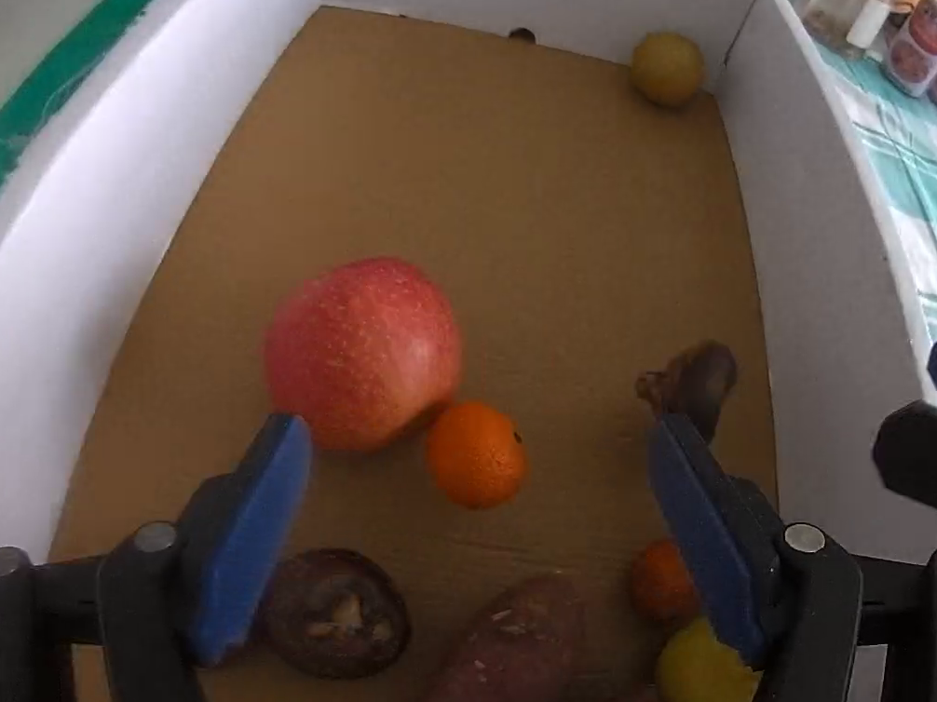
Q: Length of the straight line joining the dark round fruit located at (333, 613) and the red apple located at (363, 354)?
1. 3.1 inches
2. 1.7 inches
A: 1. 3.1 inches
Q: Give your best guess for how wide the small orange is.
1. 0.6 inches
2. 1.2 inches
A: 2. 1.2 inches
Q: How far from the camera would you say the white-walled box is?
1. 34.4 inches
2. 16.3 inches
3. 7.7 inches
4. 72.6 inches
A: 3. 7.7 inches
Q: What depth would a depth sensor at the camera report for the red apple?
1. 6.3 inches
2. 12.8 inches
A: 1. 6.3 inches
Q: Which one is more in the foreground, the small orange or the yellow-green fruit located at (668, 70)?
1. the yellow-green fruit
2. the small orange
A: 2. the small orange
